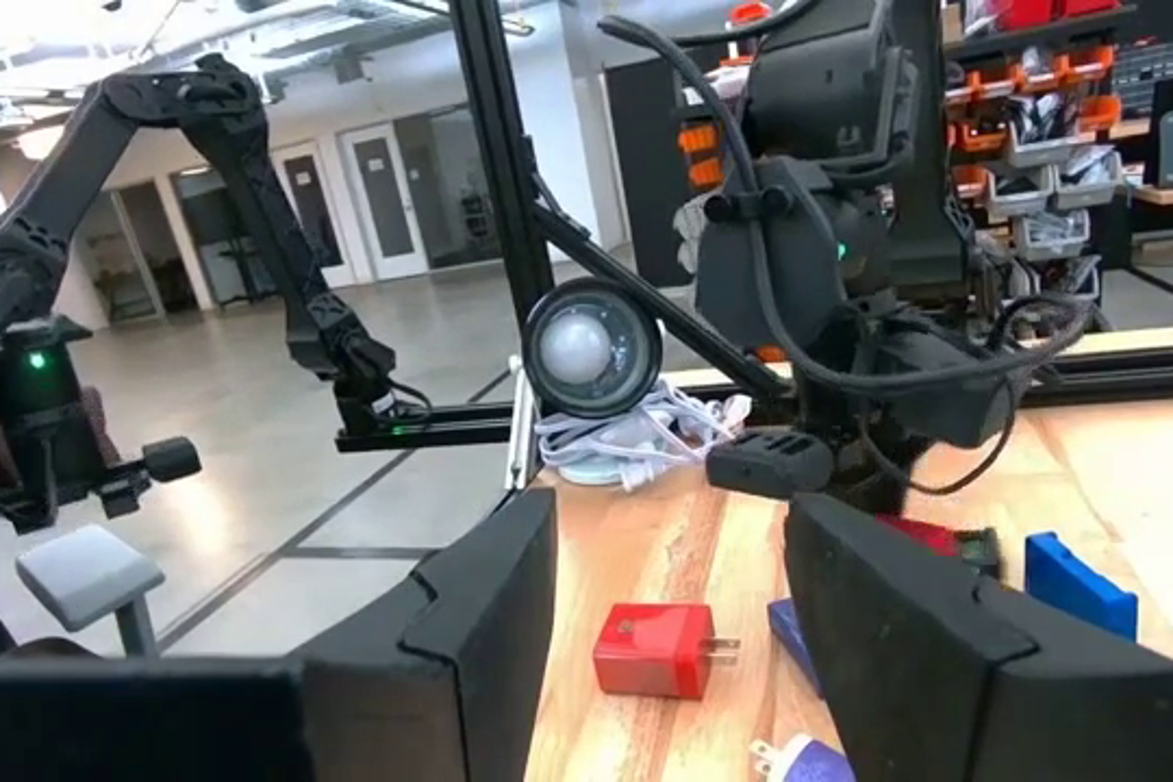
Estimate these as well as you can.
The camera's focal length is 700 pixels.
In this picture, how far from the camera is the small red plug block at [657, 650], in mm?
358 millimeters.
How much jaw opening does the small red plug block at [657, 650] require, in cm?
About 5 centimeters, judging by the image.
